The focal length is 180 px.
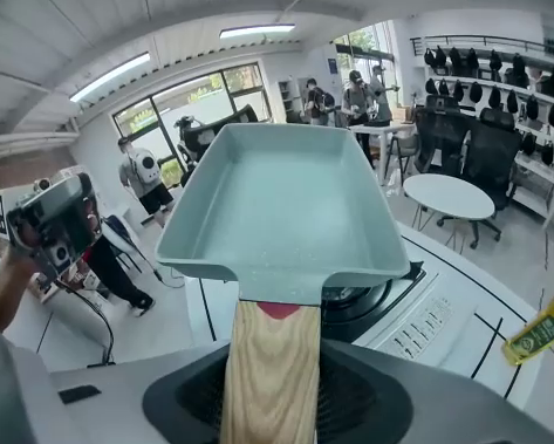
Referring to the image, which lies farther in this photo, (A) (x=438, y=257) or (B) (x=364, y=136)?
(B) (x=364, y=136)

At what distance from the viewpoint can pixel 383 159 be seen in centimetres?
209.0

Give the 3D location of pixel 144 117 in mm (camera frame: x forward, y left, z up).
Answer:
(3144, 2831, 2377)

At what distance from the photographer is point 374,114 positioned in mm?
2115

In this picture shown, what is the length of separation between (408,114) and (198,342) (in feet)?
27.105

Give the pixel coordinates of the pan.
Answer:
(281, 205)

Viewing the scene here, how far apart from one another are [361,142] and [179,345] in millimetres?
3473

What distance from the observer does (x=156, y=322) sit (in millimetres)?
1285

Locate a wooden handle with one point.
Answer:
[268,393]

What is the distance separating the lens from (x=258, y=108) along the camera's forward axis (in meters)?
4.174

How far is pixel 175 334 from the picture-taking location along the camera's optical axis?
115.7 centimetres

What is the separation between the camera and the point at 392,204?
1887 millimetres

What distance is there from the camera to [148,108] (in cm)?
310.1

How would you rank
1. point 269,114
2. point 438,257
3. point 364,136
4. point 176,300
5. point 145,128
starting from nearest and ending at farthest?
1. point 438,257
2. point 176,300
3. point 364,136
4. point 145,128
5. point 269,114

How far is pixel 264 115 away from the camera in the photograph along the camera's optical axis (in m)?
4.318

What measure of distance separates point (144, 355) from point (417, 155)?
10.481 feet

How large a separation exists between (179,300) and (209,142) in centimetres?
145.4

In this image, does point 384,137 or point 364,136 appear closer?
point 384,137

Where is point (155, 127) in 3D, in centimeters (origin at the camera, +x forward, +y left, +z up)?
(333.6, 265.3, 219.2)

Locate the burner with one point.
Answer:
(358, 300)
